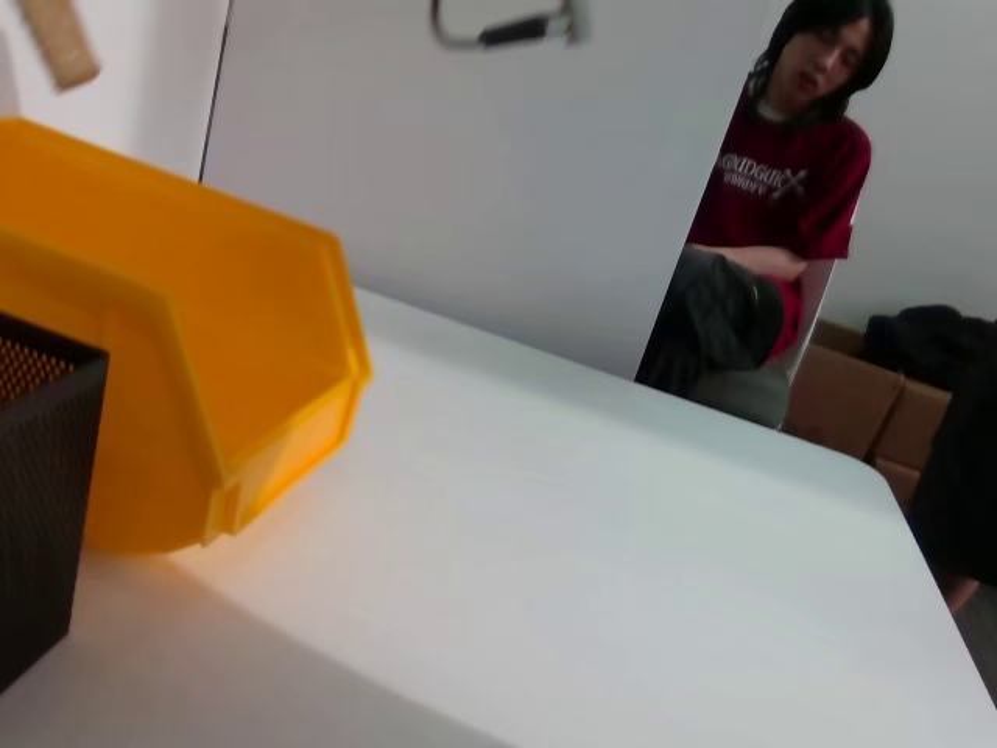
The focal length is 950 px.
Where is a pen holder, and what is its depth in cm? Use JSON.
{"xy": [39, 501], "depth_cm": 28.8}
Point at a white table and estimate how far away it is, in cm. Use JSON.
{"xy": [623, 575], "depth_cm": 48.5}
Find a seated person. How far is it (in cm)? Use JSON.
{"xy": [771, 234], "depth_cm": 221.8}
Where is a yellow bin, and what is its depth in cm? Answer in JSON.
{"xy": [187, 357], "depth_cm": 33.4}
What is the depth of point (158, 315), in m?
0.330
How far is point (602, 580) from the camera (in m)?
0.475
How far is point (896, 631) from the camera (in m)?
0.515
